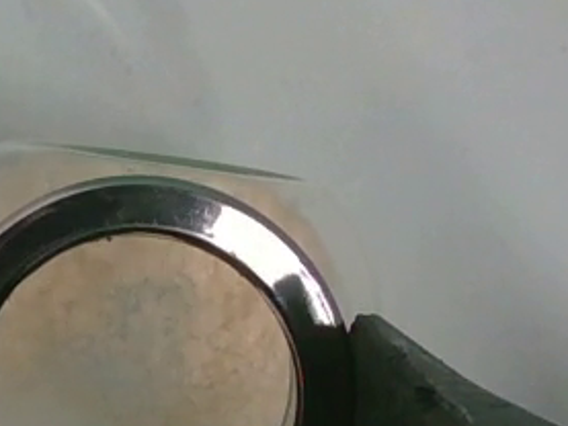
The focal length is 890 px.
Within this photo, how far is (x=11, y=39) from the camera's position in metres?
0.250

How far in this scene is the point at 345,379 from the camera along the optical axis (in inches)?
5.53

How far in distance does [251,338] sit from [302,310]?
0.011m

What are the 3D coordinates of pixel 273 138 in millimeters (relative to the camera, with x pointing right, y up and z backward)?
(-4, 22, -264)

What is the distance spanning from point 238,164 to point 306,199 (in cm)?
2.3

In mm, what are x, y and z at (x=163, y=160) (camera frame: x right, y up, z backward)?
(-36, 15, -257)

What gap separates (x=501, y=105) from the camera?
0.899 feet

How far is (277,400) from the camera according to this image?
0.144 meters

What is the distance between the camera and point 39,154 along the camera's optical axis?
0.817 ft

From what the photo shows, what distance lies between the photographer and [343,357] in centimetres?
14.1

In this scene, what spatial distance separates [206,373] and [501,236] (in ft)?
0.506

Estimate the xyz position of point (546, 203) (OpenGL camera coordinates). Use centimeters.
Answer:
(7.7, 0.3, -27.8)

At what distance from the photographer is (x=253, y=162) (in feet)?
0.862

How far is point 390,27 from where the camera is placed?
268 millimetres

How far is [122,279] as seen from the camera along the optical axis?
0.142m

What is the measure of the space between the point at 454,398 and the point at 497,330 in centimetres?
17.3

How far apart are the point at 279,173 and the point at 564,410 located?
0.372 ft

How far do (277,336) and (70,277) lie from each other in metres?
0.035
